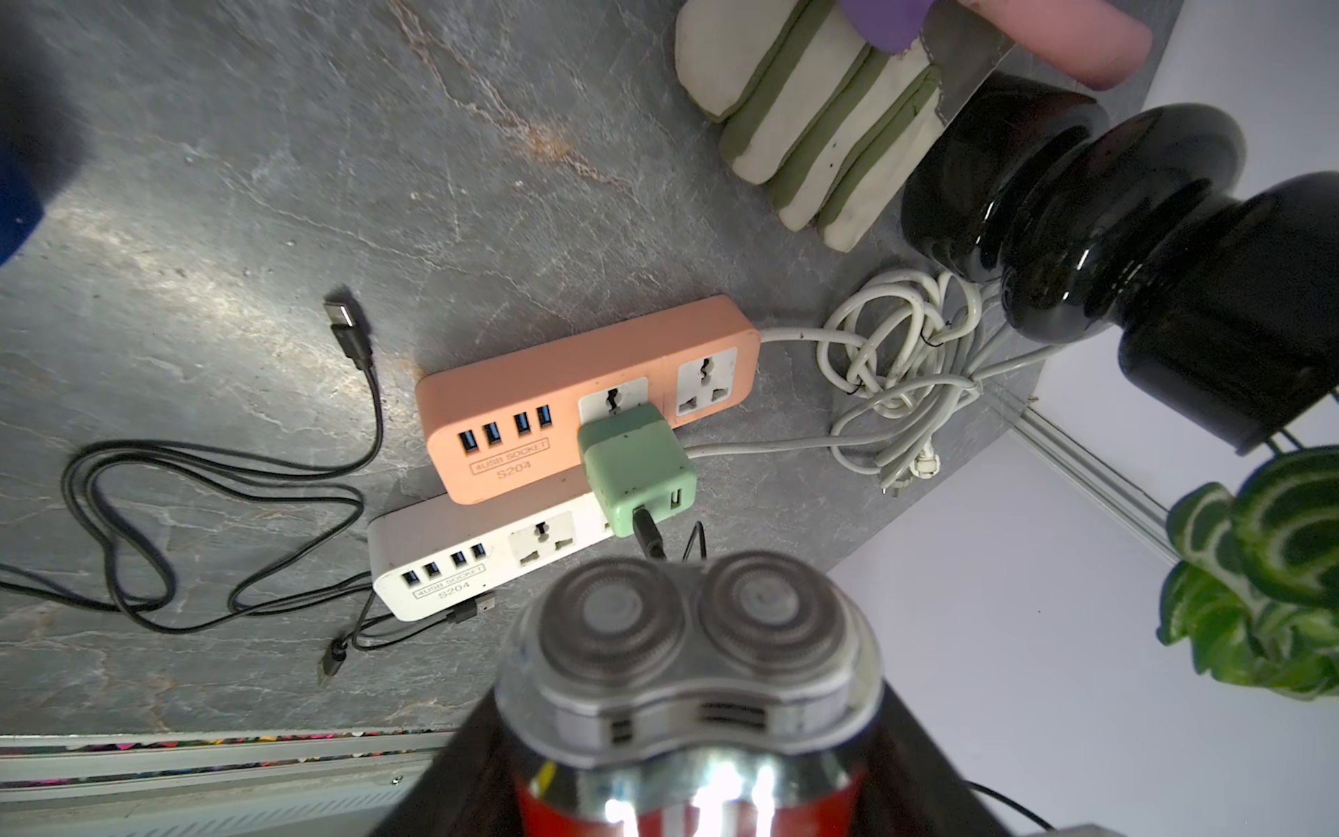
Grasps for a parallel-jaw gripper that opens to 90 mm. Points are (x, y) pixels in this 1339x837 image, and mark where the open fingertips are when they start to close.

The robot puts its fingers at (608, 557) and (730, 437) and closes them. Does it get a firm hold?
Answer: No

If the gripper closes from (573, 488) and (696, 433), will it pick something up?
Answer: Yes

